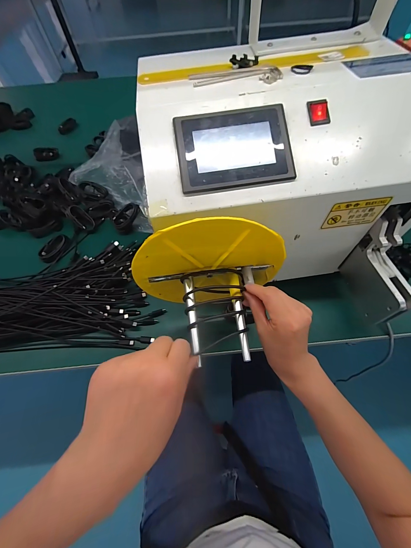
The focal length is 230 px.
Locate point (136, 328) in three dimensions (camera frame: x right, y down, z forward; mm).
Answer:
(-135, 108, 453)

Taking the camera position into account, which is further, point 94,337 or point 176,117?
point 94,337

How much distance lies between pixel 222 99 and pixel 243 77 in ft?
0.174

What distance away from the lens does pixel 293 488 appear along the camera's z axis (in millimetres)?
426

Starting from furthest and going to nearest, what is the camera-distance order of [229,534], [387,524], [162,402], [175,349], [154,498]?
1. [154,498]
2. [229,534]
3. [387,524]
4. [175,349]
5. [162,402]

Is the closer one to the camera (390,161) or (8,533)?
(8,533)

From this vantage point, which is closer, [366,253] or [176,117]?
[176,117]

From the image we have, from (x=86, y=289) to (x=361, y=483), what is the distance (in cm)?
51.1

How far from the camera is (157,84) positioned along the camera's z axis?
31.7 centimetres

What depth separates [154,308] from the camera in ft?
1.510

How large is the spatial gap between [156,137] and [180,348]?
255 millimetres

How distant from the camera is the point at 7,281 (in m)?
0.487

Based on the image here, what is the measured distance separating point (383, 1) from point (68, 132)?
0.873 meters

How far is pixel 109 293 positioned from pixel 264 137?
0.385 metres

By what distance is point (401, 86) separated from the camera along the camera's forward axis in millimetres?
288

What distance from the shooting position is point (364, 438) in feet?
0.935

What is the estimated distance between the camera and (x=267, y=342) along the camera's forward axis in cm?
27.0

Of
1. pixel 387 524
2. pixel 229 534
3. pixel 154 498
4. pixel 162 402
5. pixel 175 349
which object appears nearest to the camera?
pixel 162 402

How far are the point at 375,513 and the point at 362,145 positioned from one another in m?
0.446

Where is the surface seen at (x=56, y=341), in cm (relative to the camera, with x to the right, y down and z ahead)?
(-27.9, 12.7, 43.0)

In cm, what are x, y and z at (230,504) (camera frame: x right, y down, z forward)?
(4.0, 37.5, 37.3)

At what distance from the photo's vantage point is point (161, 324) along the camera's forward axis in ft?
1.477

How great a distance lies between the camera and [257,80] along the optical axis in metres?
0.310
